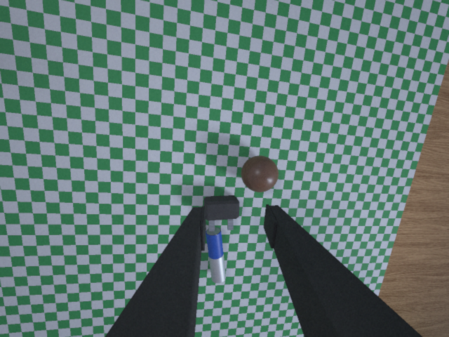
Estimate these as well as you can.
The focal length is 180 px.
Input: how far is the hand from the battery located at (x=216, y=255) at the finger tips
Say it as you would aloud.
Output: thirteen centimetres
Input: Are the jaws nearer the ball located at (x=259, y=173) or point (x=262, y=332)?
Output: the ball located at (x=259, y=173)
Input: Is the closest approach of the TCP's axis to the plug located at (x=221, y=210) within 3 centimetres?
Output: no
Input: Left or right of the claw is point (x=190, y=137)?
Output: left
